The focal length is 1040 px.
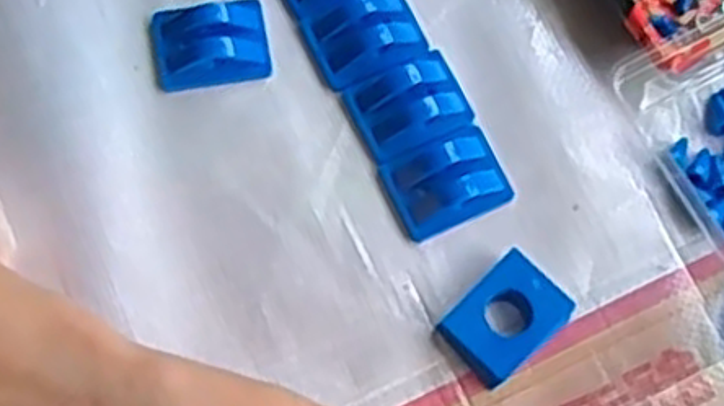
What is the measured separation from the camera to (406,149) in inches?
16.00

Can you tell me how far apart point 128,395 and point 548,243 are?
0.176 metres

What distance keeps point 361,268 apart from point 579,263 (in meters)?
0.085

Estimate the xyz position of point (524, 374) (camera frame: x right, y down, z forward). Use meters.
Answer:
(0.060, 0.064, 0.390)

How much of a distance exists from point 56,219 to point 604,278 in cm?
21.2

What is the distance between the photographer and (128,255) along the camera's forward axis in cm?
39.2

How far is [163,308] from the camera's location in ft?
1.270

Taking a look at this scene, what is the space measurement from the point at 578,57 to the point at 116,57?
0.187 meters

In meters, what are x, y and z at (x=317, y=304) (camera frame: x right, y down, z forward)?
(-0.017, 0.038, 0.392)

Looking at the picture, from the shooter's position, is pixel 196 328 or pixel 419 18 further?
pixel 419 18

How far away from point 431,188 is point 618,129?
8.4 centimetres

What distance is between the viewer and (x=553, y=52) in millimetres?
429

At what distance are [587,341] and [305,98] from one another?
145 mm

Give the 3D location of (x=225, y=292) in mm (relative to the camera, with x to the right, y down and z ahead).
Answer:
(-51, 34, 390)

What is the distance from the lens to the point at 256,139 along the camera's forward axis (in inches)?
16.26

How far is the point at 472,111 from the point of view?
418 millimetres

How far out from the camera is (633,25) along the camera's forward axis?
417 millimetres

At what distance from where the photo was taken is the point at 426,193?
400mm

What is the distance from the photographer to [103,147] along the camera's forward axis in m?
0.403
